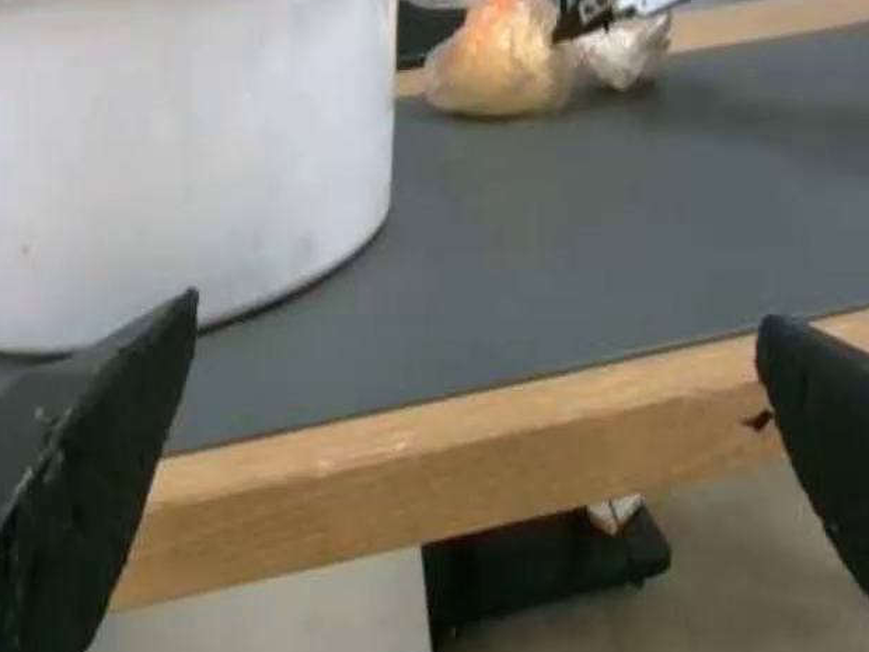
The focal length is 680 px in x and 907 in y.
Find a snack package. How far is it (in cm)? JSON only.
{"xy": [499, 68], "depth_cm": 41.7}
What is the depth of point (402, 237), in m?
0.290
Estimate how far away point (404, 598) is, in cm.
109.2
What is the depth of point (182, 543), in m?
0.176
